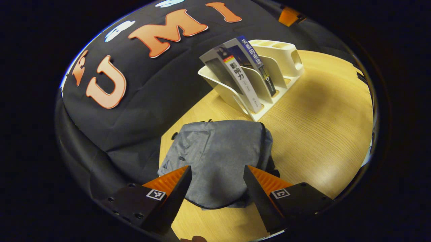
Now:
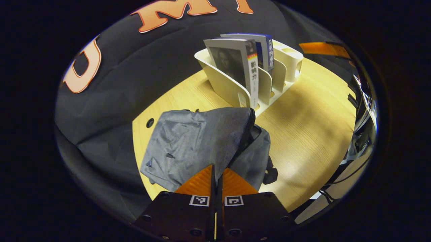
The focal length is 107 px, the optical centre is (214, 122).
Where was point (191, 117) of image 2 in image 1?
[203, 126]
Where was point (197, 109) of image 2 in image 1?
[210, 120]
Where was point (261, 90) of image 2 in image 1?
[257, 89]
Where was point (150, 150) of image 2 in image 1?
[169, 155]
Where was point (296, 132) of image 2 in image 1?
[306, 125]
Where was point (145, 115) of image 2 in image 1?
[172, 130]
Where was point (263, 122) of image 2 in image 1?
[269, 121]
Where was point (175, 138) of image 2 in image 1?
[189, 144]
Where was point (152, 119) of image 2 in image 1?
[176, 133]
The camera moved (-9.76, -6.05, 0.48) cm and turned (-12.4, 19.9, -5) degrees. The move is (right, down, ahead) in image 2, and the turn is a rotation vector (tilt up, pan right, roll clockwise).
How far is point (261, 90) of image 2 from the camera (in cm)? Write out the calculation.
Match in image 1: (257, 89)
Lens distortion: too large to triangulate
Depth ≈ 29.8 cm
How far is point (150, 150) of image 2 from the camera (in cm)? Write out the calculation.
Match in image 1: (169, 155)
Lens distortion: too large to triangulate
Depth ≈ 33.0 cm
